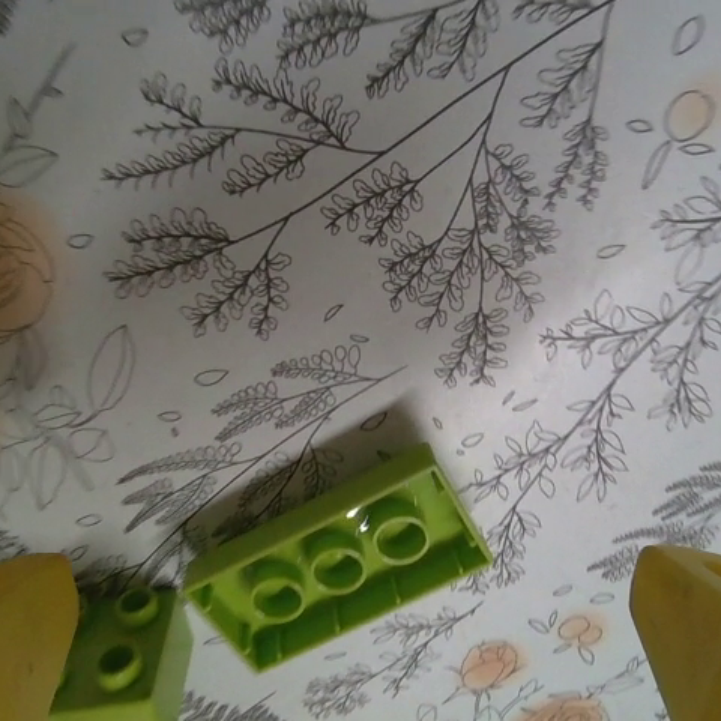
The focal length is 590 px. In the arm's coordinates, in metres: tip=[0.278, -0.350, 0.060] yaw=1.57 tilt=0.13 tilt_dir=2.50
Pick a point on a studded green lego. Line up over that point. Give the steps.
Studded green lego: pixel (334, 564)
Spot straight below the gripper: (336, 449)
Gap right in the picture ≈ -0.001 m
Gap up in the picture ≈ -0.027 m
Picture right, in the arm's axes = (cos(yaw), sin(yaw)) = (cos(1.57), sin(1.57)) = (0.001, 1.000)
Picture up, in the arm's axes = (-sin(yaw), cos(yaw)) = (-1.000, 0.001)
Move = gap right × picture right + gap up × picture up = -0.001 × (0.001, 1.000) + (-0.027) × (-1.000, 0.001) = (0.027, -0.001) m
New position = tip + move = (0.278, -0.350) + (0.027, -0.001) = (0.305, -0.351) m
Distance to move = √(0.027² + (-0.001)²) = 0.027 m
Lined up before the move (within 0.02 m)? 0.027 ≥ 0.02, so no
